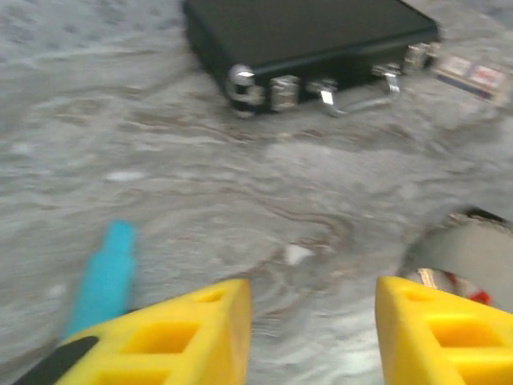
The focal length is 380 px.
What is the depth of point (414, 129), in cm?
43.8
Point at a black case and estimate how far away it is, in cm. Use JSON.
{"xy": [302, 27], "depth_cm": 45.3}
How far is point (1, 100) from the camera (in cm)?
41.3
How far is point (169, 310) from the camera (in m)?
0.073
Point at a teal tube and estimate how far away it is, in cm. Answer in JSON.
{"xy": [105, 276], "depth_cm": 25.1}
